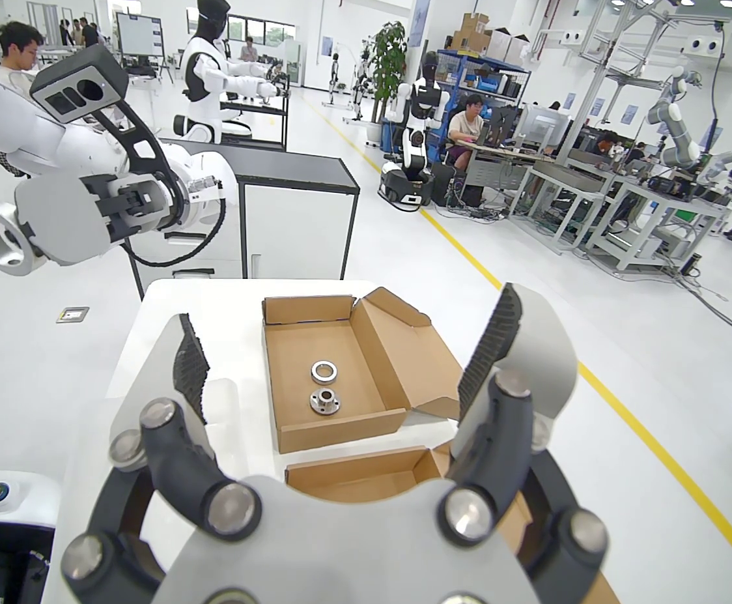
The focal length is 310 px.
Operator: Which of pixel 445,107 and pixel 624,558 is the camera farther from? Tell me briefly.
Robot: Pixel 445,107 is further away.
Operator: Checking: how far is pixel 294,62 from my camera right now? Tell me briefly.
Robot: The camera is 5.66 m from pixel 294,62.
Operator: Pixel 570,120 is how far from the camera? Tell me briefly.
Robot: The depth is 3.92 m.
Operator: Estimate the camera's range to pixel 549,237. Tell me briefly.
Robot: I'd say 3.76 m.
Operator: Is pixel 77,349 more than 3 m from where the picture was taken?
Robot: No
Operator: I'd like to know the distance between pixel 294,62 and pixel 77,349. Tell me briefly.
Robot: They're about 6.33 m apart.
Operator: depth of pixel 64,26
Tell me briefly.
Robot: 4.04 m.
